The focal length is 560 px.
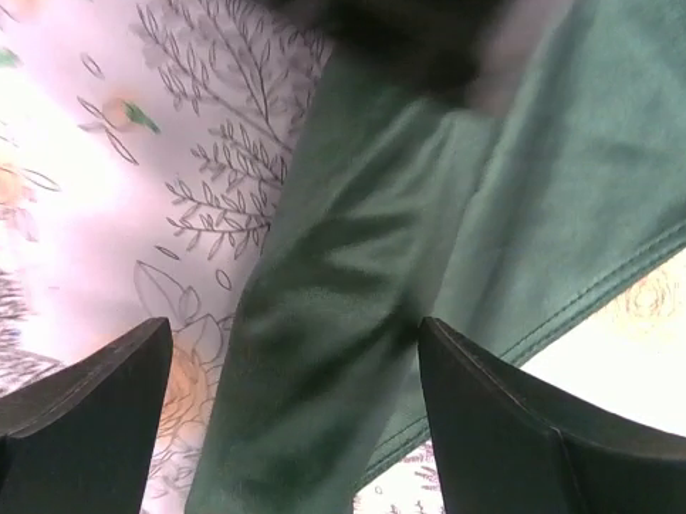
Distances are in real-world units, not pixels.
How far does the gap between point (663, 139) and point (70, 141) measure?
0.18 meters

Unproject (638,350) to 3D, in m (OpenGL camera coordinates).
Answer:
(0.103, -0.033, -0.202)

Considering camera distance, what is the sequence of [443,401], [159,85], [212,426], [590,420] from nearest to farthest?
[590,420]
[443,401]
[159,85]
[212,426]

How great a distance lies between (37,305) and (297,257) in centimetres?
8.7

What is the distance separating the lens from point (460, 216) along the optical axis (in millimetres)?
170

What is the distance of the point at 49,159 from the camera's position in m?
0.15

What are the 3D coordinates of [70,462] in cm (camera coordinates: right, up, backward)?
(-4.2, -3.1, -8.2)

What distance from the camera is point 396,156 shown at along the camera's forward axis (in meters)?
0.14

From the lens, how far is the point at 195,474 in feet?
0.60

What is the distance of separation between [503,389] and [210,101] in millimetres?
110

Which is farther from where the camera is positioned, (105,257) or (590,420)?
(105,257)

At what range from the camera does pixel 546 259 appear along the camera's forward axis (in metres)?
0.19

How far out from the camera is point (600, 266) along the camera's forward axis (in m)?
0.19

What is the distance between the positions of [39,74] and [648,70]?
175 mm

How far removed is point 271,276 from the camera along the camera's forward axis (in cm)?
15.2

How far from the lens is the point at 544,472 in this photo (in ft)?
0.25

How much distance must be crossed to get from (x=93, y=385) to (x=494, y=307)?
0.13m

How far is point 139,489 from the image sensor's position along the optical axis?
118 mm

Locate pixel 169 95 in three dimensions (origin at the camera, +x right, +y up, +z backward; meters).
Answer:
(-0.049, 0.045, -0.154)

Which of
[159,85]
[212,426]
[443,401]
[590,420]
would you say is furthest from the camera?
[212,426]

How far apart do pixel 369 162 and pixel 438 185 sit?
0.93 inches

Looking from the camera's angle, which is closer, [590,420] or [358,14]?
[590,420]

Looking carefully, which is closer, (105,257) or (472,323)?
(105,257)
